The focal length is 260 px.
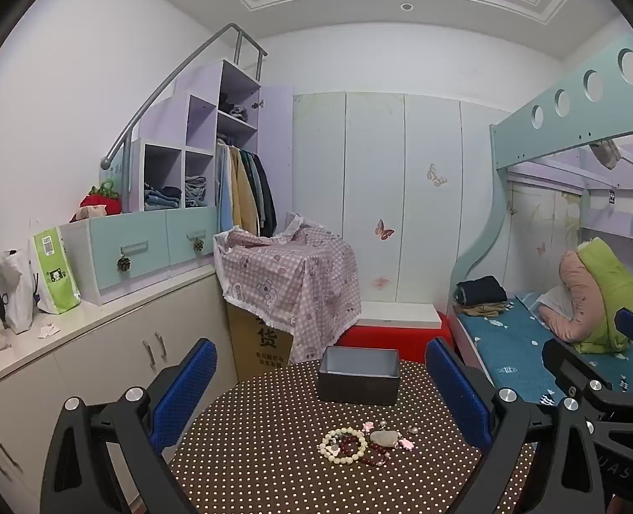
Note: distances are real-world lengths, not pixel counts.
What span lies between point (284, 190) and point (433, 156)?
1041mm

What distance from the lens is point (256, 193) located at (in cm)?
156.4

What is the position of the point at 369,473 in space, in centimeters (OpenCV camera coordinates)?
(7.1, 29.8, 26.3)

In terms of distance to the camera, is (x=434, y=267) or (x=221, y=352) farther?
(x=434, y=267)

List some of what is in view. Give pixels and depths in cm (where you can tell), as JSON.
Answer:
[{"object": "pale stone pendant", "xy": [383, 438], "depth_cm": 31.5}, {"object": "cloth-covered carton", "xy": [288, 276], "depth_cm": 106.9}, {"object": "white cabinet", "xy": [111, 348], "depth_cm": 59.5}, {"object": "round brown polka-dot table", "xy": [280, 483], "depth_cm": 25.0}, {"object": "open dark grey box", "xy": [359, 375], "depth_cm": 40.6}, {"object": "cream bead bracelet", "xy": [343, 445]}]

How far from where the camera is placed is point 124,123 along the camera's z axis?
946 mm

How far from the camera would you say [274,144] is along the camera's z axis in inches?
66.96

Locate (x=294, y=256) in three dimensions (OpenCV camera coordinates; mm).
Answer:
(-93, -2, 1097)

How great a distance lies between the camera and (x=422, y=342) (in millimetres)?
1414

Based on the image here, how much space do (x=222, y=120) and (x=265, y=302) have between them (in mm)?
1114

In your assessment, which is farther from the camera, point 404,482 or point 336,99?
point 336,99

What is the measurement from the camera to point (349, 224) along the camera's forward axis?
1764 millimetres

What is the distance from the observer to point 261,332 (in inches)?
47.97

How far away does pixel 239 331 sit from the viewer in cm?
125.8

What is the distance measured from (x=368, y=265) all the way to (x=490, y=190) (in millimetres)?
1029

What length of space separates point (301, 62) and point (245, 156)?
0.96 metres

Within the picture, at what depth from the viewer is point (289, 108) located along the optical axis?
1640mm

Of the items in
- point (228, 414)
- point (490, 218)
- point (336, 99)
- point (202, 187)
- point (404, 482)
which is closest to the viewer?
point (404, 482)
